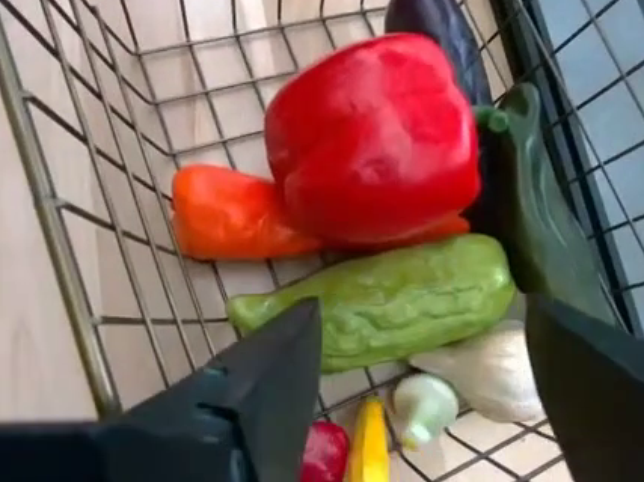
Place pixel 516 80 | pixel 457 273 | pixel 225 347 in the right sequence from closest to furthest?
pixel 457 273 < pixel 225 347 < pixel 516 80

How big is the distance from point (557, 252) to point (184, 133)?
0.633ft

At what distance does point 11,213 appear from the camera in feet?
0.780

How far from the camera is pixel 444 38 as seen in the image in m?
0.225

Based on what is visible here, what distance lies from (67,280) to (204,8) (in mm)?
226

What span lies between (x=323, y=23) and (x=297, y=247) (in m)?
0.151

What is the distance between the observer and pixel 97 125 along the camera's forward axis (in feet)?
0.837

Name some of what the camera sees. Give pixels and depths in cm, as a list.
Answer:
- orange carrot [230, 216]: 21.3 cm
- white garlic bulb [495, 378]: 21.6 cm
- red pepper [373, 134]: 17.3 cm
- purple eggplant [441, 29]: 22.6 cm
- green cucumber [373, 303]: 20.5 cm

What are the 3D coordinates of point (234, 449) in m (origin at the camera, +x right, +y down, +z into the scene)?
(-0.010, 0.025, 0.061)

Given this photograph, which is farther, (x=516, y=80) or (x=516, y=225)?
(x=516, y=80)

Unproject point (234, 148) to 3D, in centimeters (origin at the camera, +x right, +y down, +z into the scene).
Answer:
(-4.5, -4.9, 26.4)

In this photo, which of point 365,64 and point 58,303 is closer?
point 365,64

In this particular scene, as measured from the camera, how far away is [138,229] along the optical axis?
244mm

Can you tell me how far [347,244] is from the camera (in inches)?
8.33

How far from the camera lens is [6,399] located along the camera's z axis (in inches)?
8.54

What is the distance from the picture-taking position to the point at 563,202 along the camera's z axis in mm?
222

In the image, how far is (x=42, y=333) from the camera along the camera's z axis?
8.89 inches

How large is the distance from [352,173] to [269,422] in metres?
0.114
